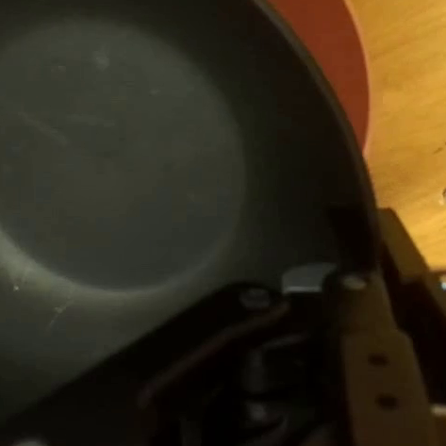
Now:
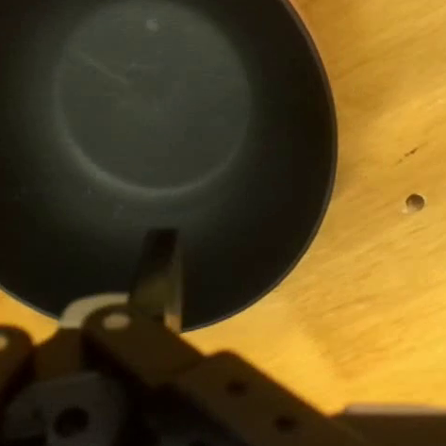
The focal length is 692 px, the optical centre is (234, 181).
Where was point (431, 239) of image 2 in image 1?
out of view
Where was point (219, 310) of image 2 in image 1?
hidden
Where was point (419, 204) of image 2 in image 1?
out of view
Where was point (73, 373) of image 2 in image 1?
on the gripper
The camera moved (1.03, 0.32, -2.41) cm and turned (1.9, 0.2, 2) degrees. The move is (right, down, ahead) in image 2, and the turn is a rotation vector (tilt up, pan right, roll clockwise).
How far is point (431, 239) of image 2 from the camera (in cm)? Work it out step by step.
Same point in image 1: out of view, so can't triangulate
Depth ≈ 35.5 cm
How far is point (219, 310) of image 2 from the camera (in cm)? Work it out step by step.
Same point in image 1: hidden, so can't triangulate
Depth ≈ 30.9 cm
